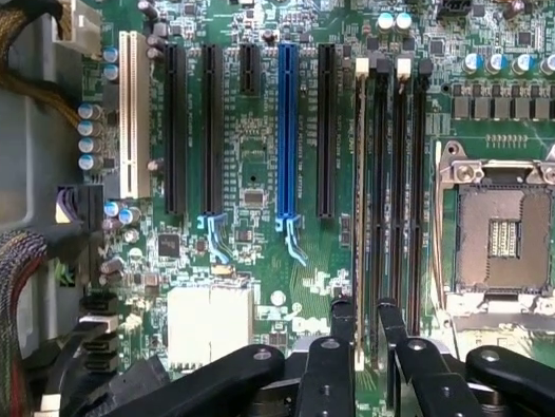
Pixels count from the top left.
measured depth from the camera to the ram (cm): 22.1
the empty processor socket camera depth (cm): 22.0
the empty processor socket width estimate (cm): 4.8
